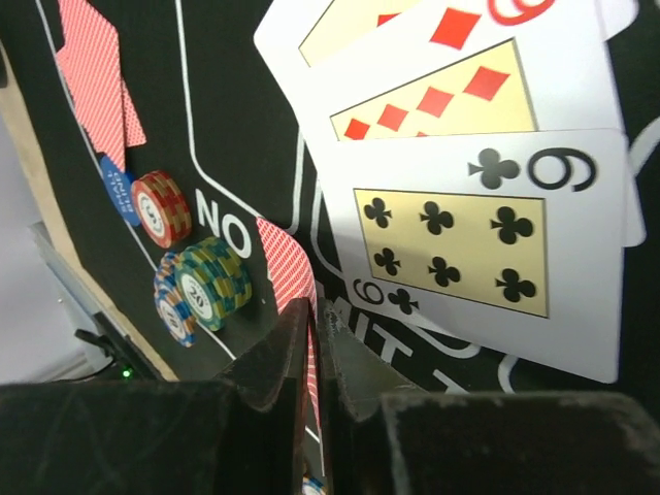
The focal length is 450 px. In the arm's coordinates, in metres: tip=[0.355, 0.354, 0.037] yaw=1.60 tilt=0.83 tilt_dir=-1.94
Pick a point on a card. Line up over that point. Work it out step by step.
Card: at (479, 241)
Spot straight below the gripper: (361, 299)
Error right in the image ~ 0.040 m
Error up in the image ~ 0.041 m
Image right, in the arm's axes = (cos(yaw), sin(yaw)) = (cos(1.60), sin(1.60)) = (-0.029, 1.000)
Image up, in the arm's axes = (-sin(yaw), cos(yaw)) = (-1.000, -0.029)
Move = error right * image right + error up * image up = 0.040 * (-0.029, 1.000) + 0.041 * (-1.000, -0.029) = (-0.042, 0.039) m
New position = tip + move = (0.355, 0.354) + (-0.042, 0.039) = (0.313, 0.393) m
Length of the move = sqrt((-0.042)**2 + 0.039**2) = 0.057 m
Lined up before moving (within 0.02 m)? 0.057 >= 0.02, so no
